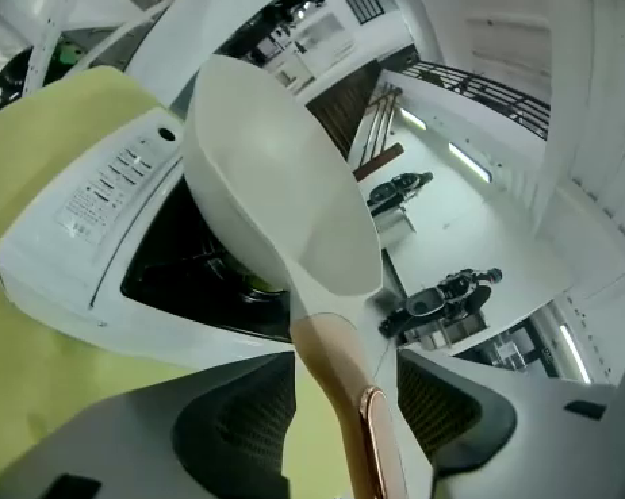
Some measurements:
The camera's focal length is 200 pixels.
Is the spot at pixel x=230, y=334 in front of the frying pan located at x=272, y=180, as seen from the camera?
Yes
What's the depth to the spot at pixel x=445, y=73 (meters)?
3.29 m
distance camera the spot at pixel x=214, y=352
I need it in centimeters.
17 cm
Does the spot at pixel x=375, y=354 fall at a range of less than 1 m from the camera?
No
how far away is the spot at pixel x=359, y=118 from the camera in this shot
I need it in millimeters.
3879 mm
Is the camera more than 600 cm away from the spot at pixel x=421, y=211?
No
